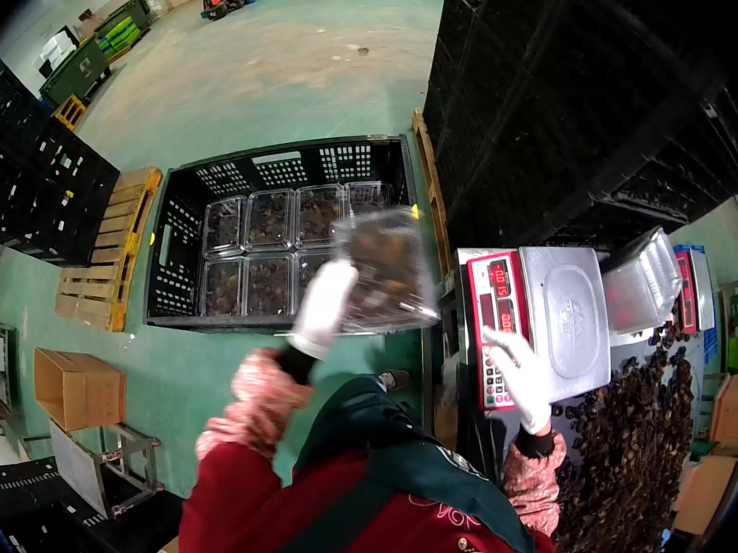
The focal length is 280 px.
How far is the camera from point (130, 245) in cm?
134.2

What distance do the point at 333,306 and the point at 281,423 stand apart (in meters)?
0.18

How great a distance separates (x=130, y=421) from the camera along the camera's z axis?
114.9 cm

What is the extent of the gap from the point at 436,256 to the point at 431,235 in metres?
0.12

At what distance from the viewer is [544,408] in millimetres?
290

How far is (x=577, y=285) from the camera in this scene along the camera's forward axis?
0.45 m

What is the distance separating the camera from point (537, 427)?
0.930 feet

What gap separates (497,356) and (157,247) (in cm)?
68.9

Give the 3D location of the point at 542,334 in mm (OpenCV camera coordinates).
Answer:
(307, 99, 422)

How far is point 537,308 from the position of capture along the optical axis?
0.43 metres

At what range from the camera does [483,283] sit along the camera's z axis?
51.2cm

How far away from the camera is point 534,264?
1.492ft

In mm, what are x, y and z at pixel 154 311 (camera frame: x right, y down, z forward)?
(-476, 74, 493)

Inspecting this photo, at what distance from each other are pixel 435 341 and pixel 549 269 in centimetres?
71.2

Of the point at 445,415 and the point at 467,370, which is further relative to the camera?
the point at 445,415

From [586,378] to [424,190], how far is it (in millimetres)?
1286

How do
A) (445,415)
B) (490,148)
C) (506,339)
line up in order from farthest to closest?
1. (445,415)
2. (490,148)
3. (506,339)

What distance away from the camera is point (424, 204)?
57.93 inches

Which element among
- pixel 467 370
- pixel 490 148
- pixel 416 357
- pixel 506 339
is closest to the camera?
pixel 506 339

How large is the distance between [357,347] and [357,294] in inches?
36.98

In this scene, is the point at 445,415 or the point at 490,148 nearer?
the point at 490,148

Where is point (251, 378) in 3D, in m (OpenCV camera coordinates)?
(-0.149, 0.129, 0.320)
